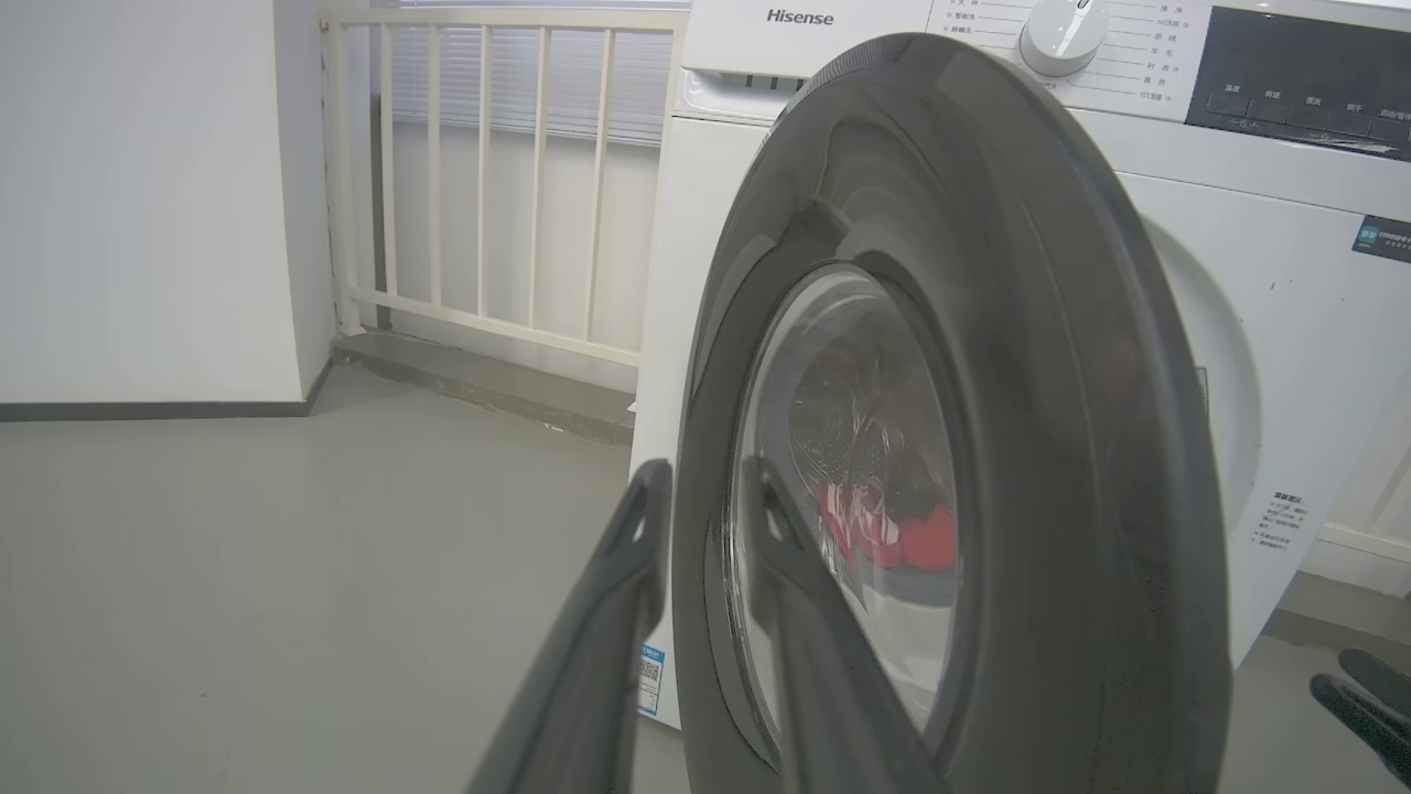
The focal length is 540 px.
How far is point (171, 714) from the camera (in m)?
0.645
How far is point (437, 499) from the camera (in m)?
1.179
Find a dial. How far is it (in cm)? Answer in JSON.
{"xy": [1064, 33], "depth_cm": 36.6}
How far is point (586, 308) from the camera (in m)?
1.514
